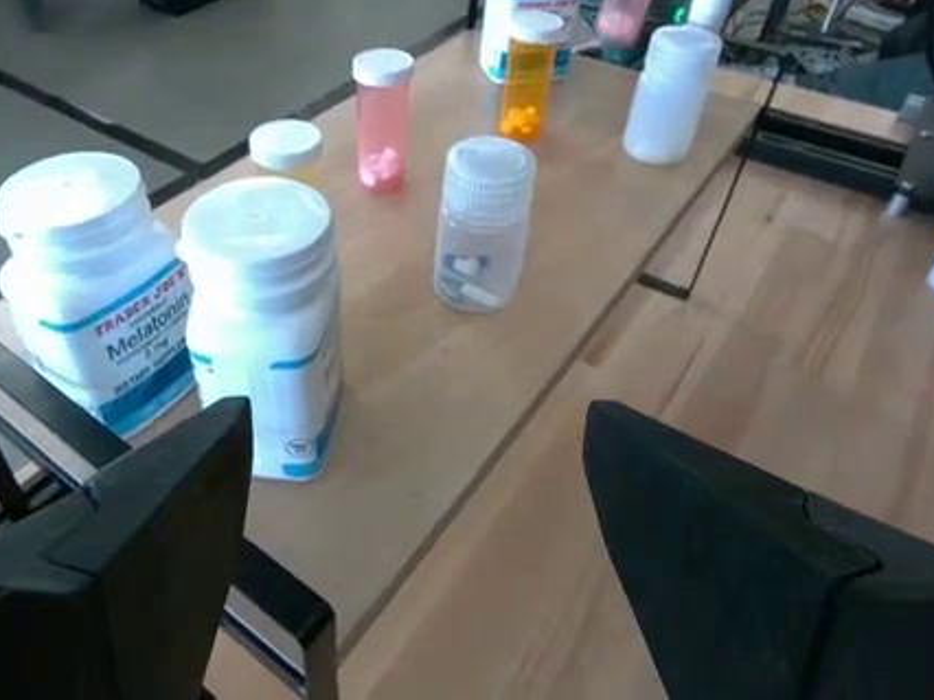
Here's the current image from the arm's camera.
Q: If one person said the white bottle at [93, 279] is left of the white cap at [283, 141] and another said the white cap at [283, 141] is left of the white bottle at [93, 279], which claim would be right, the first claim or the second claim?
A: the first claim
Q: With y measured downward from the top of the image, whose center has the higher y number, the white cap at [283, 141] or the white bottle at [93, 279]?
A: the white bottle
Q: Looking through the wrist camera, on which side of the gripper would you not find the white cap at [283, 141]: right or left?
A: right
